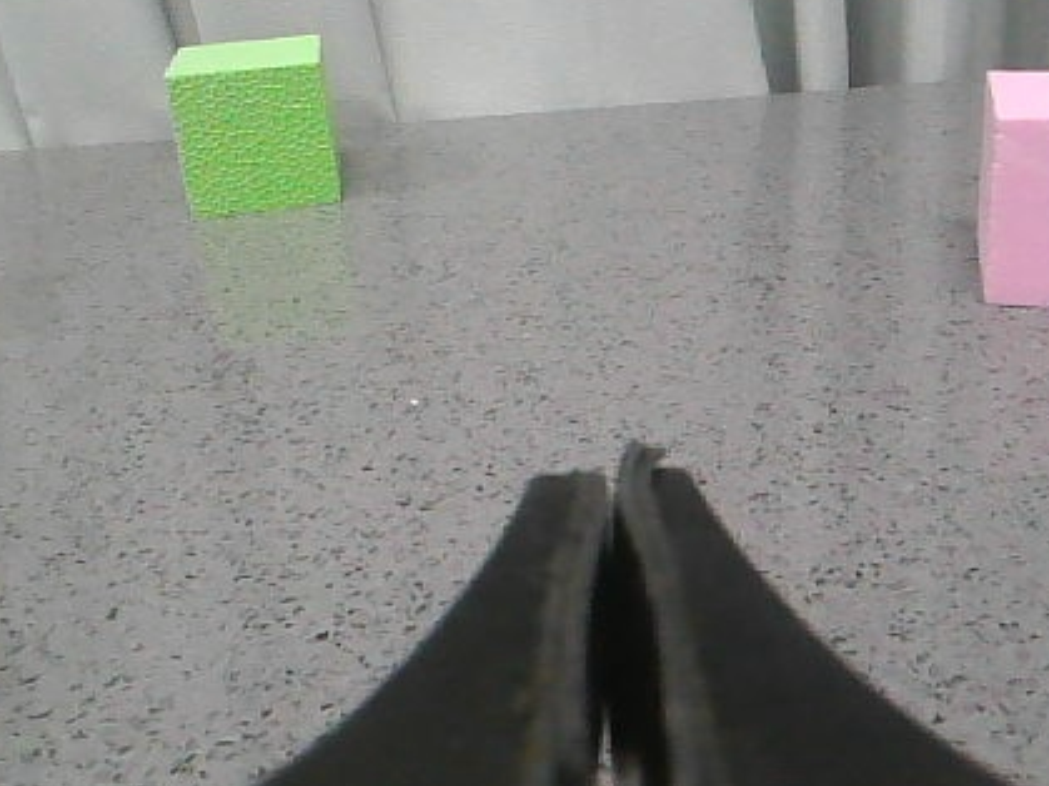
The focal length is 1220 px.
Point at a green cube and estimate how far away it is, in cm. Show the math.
Location: (251, 123)
Endpoints: (241, 44), (265, 212)
Size in pixels = √((265 − 241)² + (212 − 44)²) = 170 px
Real size ≈ 7.1 cm
Depth = focal length × real size / size in pixels = 1220 × 7.1 / 170 = 51.0 cm
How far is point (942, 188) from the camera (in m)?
0.482
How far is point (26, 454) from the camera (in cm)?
33.2
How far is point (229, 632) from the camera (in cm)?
25.5
